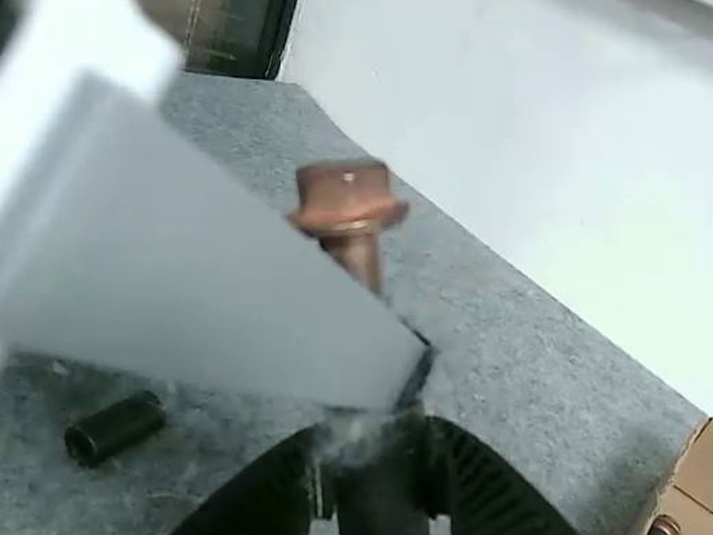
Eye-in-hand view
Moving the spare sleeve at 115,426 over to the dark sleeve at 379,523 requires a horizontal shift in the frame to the right.
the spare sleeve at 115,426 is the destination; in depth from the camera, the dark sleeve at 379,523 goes farther
